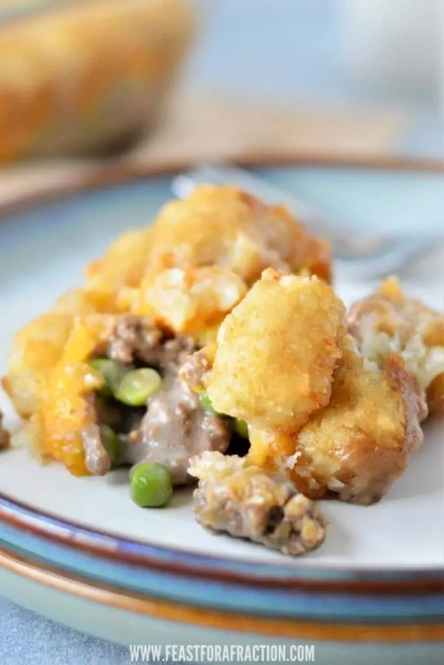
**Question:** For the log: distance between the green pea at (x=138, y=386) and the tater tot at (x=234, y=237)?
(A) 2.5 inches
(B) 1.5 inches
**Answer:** B

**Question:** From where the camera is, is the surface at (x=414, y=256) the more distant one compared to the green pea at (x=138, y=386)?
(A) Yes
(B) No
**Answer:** A

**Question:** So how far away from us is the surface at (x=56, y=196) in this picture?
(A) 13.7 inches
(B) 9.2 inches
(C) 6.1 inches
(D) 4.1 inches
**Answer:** A

